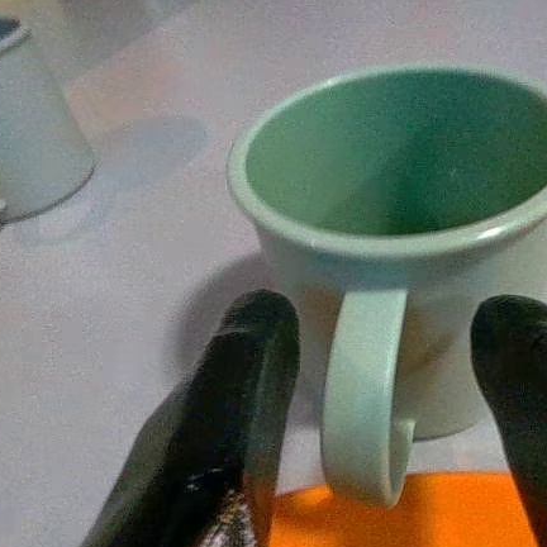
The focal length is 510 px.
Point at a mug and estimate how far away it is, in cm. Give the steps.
Position in the image: (14, 148)
Opposite edges: (17, 20), (17, 218)
Apparent size = 218 - 20 = 198 px
True size ~ 9.5 cm
Distance = focal length * true size / apparent size = 510 * 9.5 / 198 = 24.5 cm
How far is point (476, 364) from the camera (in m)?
0.104
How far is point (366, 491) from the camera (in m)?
0.094
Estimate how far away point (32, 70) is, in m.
0.246
